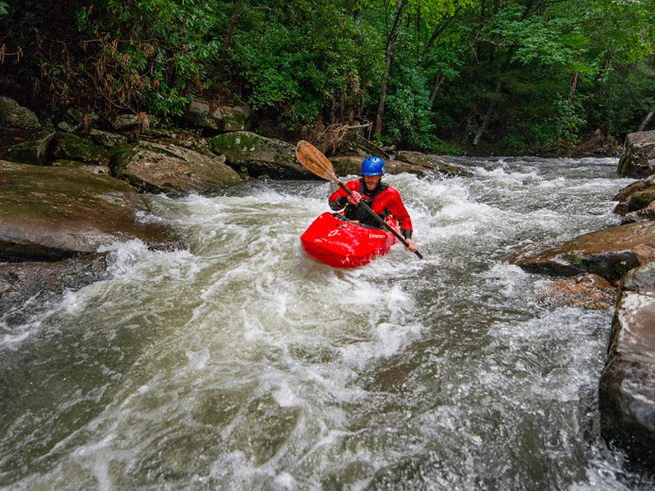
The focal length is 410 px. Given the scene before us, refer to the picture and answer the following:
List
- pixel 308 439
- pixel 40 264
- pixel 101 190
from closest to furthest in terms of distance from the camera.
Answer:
pixel 308 439
pixel 40 264
pixel 101 190

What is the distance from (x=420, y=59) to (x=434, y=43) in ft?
2.91

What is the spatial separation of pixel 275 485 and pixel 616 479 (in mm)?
1634

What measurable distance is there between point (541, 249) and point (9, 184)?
605 cm

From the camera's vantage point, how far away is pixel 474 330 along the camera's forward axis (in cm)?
350

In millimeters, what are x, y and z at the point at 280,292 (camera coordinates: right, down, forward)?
(-475, 443, 3938)

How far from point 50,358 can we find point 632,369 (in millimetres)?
3390

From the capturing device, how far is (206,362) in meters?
2.82

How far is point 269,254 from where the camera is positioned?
4.76 meters

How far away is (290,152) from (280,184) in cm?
85

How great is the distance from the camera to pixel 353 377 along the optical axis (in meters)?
2.86

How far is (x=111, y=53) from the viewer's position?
6.16m

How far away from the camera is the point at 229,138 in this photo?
8.50 metres

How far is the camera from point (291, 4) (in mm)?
11872

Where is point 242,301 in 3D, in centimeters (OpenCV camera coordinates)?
(-79, 51, 370)

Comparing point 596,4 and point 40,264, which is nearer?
point 40,264

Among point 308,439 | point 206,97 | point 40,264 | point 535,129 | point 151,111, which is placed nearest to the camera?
point 308,439

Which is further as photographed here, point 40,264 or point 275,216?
point 275,216

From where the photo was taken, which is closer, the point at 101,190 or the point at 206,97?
the point at 101,190

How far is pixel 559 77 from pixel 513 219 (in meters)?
11.5

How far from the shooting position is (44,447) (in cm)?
201

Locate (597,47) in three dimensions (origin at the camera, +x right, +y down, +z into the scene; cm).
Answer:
(891, -671, 1544)

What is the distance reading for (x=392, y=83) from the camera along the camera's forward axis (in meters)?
14.0
